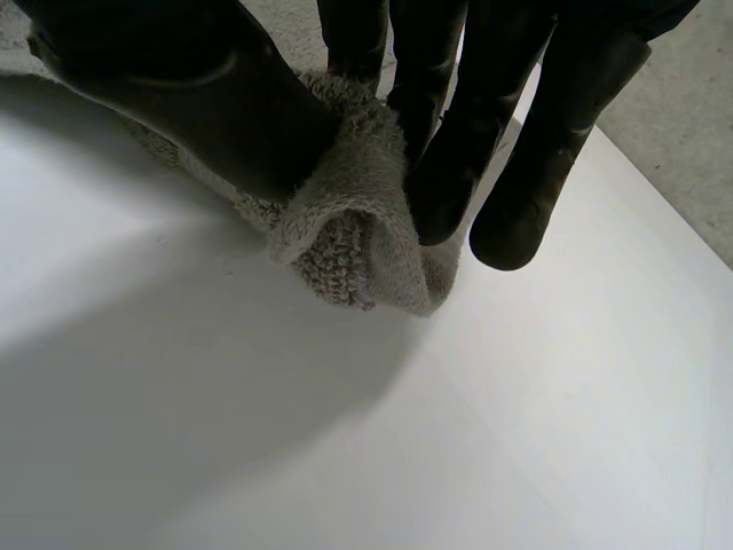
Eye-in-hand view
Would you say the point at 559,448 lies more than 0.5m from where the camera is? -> no
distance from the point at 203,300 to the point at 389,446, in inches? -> approximately 3.2in
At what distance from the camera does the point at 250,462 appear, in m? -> approximately 0.132m
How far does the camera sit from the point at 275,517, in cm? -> approximately 12.8cm
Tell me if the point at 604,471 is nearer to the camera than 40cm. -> yes
